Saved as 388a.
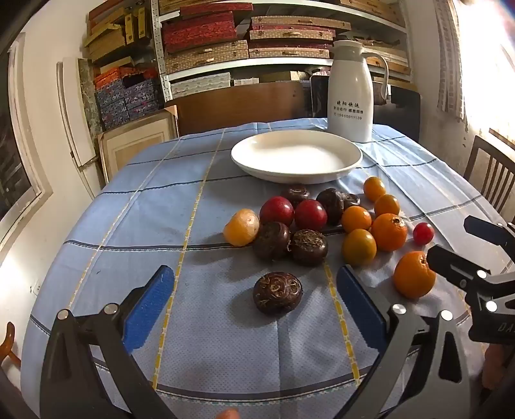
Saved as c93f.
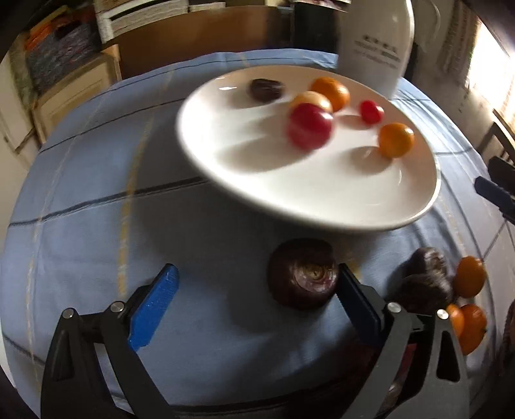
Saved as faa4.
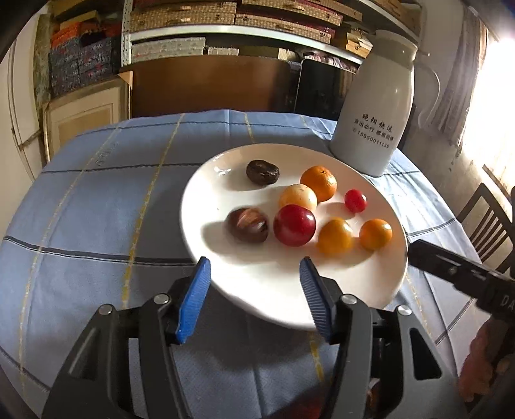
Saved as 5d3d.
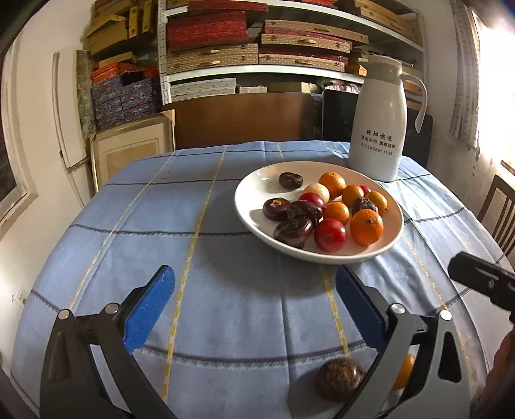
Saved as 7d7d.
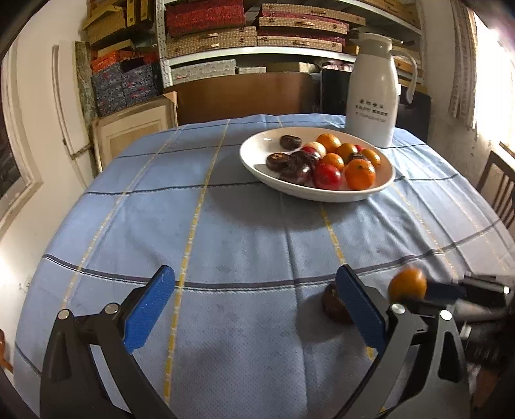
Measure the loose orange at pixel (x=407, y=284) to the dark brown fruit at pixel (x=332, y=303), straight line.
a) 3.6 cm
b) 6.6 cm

b

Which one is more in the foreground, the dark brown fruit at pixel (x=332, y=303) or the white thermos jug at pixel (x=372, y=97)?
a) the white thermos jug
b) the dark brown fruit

b

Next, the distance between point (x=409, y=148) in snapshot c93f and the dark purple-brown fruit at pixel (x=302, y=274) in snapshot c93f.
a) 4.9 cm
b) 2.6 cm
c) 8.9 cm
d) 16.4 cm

d

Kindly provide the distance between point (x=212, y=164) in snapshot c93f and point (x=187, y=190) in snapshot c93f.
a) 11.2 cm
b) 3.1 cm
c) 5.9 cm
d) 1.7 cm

b

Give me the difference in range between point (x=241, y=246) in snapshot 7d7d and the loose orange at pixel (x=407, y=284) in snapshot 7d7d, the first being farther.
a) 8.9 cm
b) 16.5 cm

a

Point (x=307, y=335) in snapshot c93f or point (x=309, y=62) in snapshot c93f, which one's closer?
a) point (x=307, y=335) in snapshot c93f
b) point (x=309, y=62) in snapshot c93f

a

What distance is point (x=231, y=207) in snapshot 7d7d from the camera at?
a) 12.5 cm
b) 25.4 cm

b

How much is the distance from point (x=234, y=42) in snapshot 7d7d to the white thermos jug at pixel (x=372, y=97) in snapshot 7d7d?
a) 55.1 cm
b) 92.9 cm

b

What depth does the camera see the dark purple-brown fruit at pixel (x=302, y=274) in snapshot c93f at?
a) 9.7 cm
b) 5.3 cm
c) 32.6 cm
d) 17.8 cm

a

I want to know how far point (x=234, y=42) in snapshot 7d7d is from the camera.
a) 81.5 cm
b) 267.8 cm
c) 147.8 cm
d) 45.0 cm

a

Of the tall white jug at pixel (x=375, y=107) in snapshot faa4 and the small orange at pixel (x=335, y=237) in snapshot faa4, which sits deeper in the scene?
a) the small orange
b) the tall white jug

b

